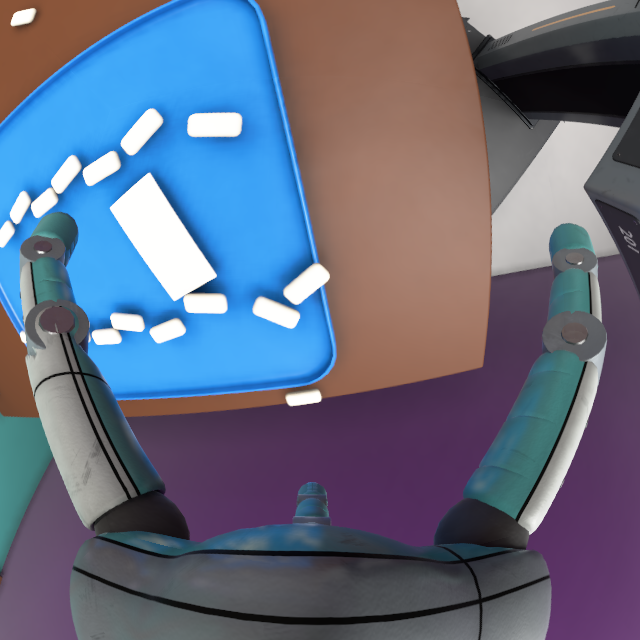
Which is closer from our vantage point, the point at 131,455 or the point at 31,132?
the point at 131,455

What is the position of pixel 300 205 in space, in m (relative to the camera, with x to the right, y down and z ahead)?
(-0.020, -0.118, 0.305)

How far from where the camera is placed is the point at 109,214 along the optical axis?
0.996 feet

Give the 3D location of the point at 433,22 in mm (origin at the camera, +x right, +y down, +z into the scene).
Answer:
(115, -300, 195)

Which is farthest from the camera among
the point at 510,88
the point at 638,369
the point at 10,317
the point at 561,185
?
the point at 561,185

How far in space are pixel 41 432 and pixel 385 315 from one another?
1.291m

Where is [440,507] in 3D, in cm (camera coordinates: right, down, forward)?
(23.8, 37.1, 50.5)

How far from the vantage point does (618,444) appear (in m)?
0.437

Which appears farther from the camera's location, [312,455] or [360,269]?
[312,455]

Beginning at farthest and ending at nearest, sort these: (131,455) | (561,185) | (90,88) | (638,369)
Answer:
(561,185) → (638,369) → (90,88) → (131,455)

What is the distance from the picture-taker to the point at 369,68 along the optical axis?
232 millimetres

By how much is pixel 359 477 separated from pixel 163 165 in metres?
0.661

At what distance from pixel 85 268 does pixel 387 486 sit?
0.672 m

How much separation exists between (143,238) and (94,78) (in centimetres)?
21.3

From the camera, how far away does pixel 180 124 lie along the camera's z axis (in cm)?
25.4

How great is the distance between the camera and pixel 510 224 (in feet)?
3.352

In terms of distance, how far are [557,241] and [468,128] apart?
25.8 centimetres

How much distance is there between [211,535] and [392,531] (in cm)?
39.1

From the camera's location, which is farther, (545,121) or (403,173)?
(545,121)

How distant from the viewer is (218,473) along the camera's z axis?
2.270ft

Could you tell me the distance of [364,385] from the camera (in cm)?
45.7

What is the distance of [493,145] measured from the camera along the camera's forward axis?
2.155 ft

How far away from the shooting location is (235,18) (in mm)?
193
